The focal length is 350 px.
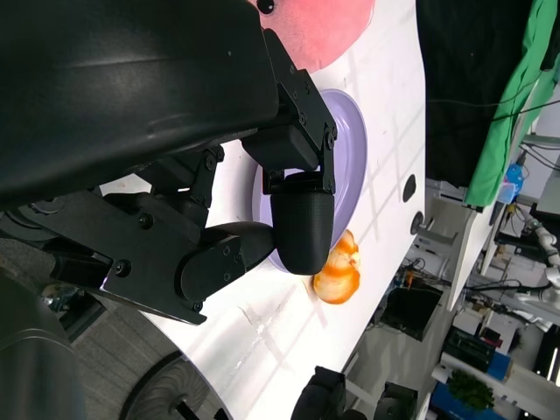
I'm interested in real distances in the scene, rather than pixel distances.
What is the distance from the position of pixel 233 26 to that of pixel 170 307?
0.073 metres

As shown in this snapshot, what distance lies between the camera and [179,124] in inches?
2.66

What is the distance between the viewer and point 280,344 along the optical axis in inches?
18.27

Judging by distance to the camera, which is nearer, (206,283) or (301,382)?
(206,283)

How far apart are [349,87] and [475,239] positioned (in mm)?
1070

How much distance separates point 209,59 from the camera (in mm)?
73

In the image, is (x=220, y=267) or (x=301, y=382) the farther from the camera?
(x=301, y=382)

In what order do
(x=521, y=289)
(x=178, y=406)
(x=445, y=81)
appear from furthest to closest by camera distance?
(x=521, y=289) → (x=178, y=406) → (x=445, y=81)

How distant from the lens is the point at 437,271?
2.272 m

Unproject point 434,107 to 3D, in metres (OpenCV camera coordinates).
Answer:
(0.381, -0.262, 0.878)

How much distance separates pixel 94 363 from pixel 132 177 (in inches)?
39.93

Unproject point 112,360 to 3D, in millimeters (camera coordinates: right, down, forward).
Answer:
(-526, 458, 1049)

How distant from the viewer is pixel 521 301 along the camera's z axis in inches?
79.36

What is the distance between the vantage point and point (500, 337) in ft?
14.083

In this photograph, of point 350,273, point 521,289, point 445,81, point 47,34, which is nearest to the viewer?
point 47,34

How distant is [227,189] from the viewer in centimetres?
30.0

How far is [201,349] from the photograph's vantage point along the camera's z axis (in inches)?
13.36

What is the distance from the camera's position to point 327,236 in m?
0.151

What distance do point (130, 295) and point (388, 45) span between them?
470 millimetres

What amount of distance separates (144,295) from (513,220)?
8.999 feet

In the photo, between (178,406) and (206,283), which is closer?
(206,283)

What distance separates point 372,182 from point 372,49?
0.644 ft

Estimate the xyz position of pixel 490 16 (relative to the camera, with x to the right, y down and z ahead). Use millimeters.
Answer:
(425, -401, 709)
